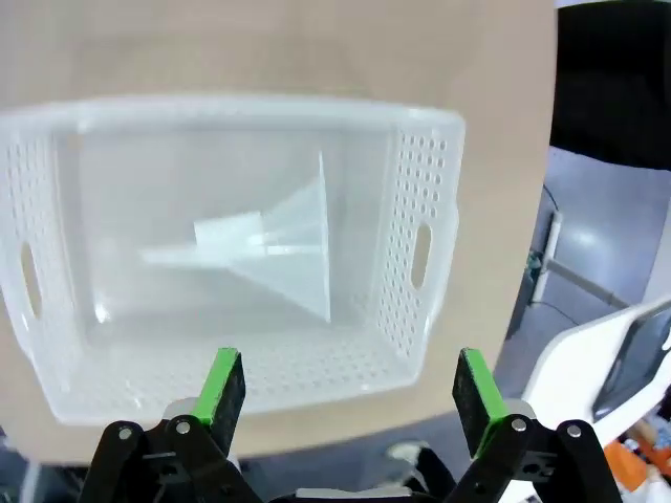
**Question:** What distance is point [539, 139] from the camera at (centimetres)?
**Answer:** 34.8 cm

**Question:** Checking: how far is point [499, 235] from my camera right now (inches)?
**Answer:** 14.7 in

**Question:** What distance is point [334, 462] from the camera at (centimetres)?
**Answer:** 160.5 cm

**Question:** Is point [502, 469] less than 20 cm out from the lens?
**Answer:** yep

